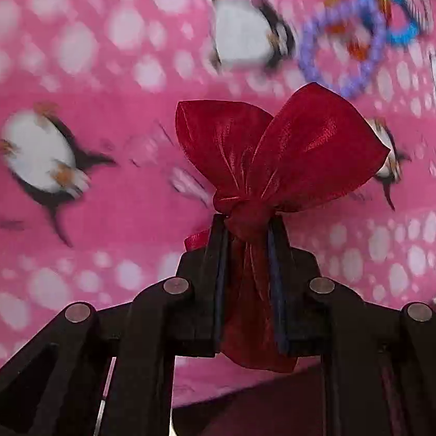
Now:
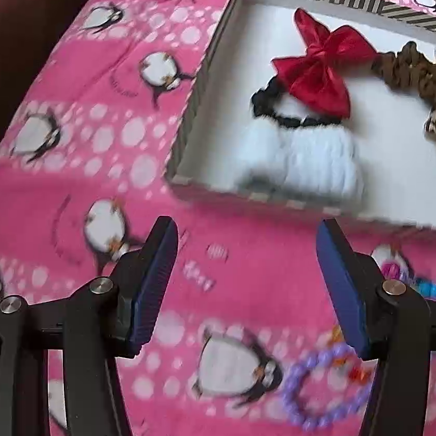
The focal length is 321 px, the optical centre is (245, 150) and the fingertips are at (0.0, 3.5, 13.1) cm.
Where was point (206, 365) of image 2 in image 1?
[219, 30]
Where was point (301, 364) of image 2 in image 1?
[308, 31]
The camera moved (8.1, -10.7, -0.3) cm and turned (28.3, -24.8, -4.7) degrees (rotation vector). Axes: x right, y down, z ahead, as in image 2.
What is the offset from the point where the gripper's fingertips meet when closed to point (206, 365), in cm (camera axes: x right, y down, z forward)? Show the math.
Match in image 1: (219, 30)
Lens distortion: too large to triangulate
Depth ≈ 15.8 cm
Right of the camera ≈ -2.3 cm
Down from the camera ≈ 12.7 cm
Offset = (right, down, depth) - fingertips = (-2.3, 12.7, 15.8) - (0.0, 3.5, 13.1) = (-2.3, 9.2, 2.7) cm
Between the fingers? no
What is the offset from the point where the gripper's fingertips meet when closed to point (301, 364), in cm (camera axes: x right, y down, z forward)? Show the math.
Match in image 1: (308, 31)
Lens distortion: noticeable, but triangulation still works here
Without the rotation = (308, 31) rotated by (-28.3, 24.8, 4.7) degrees = (475, 203)
Shift in x = 475 - 301 = 174 px
Pixels from centre = 475 - 245 = 230 px
Depth = (focal length × move right - pixels from centre × move ahead) / shift = (321 × 8.1 - 230 × (-0.3)) / 174 = (2600.1 - (-69)) / 174 = 2669.1 / 174 = 15.3 cm
Right of the camera ≈ 3.2 cm
Down from the camera ≈ 12.4 cm
Offset = (right, down, depth) - fingertips = (3.2, 12.4, 15.3) - (0.0, 3.5, 13.1) = (3.2, 8.9, 2.2) cm
Between the fingers? no
